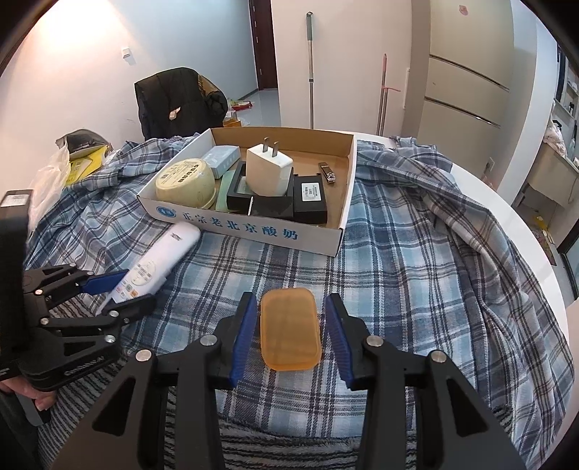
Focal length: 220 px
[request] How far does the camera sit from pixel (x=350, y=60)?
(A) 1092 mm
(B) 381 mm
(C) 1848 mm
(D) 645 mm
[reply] (A) 1092 mm
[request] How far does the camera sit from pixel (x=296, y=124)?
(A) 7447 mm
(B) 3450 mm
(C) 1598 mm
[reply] (C) 1598 mm
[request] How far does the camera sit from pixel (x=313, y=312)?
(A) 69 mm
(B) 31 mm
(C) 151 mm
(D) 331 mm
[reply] (C) 151 mm
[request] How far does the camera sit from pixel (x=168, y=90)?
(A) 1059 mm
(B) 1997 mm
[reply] (A) 1059 mm
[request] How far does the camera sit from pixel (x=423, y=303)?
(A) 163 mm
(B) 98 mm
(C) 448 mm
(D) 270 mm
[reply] (A) 163 mm
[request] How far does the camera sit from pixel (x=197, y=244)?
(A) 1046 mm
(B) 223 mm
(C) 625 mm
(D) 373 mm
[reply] (B) 223 mm
